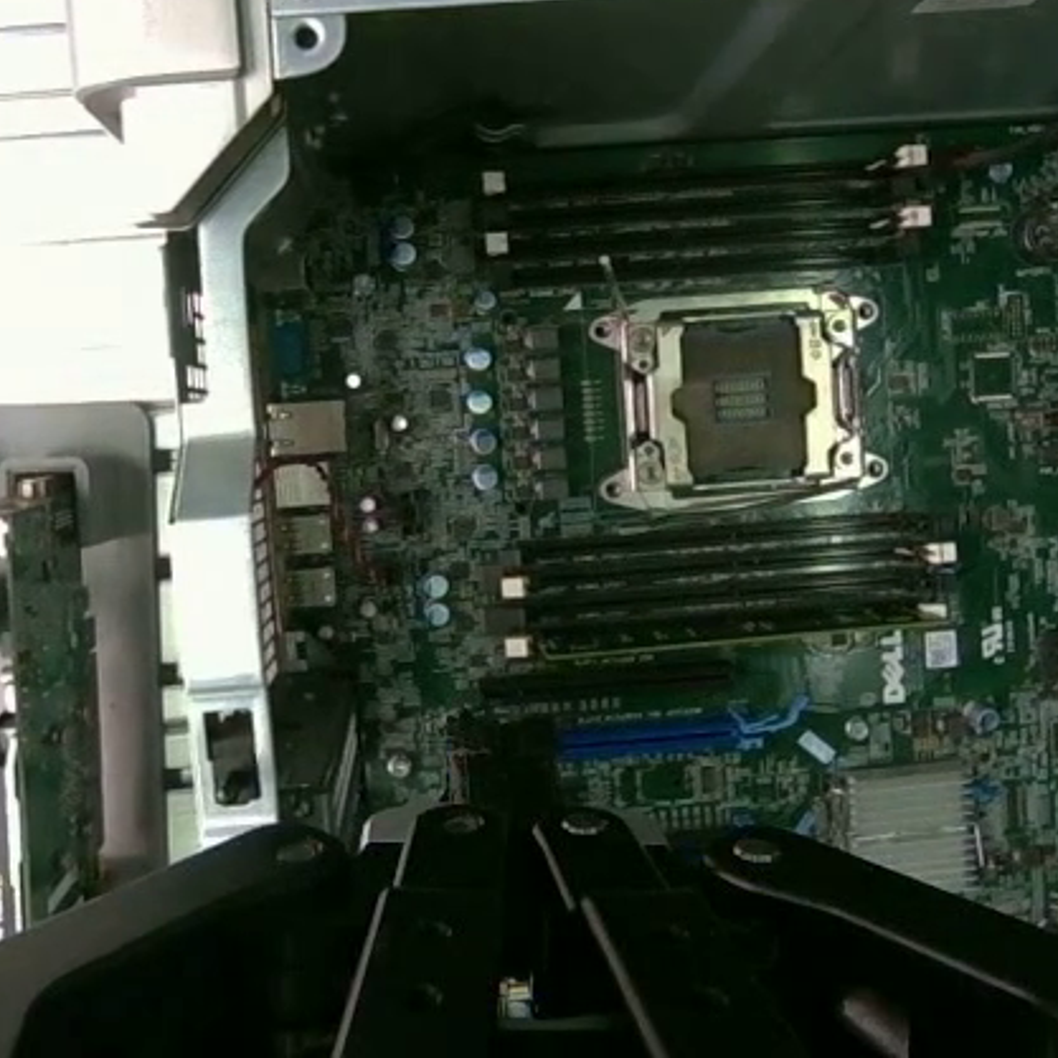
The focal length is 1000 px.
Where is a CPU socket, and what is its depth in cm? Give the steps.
Position in the image: (737, 379)
Endpoints: (622, 407), (857, 392)
Size in the image = sqrt((857 - 622)^2 + (407 - 392)^2) = 235 px
Physical size ≈ 8.3 cm
Depth = focal length * physical size / size in the image = 1000 * 8.3 / 235 = 35.3 cm
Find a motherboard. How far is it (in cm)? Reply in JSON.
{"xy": [709, 463], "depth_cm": 34.8}
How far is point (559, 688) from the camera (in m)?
0.351
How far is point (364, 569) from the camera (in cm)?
34.4
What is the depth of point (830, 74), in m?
0.292
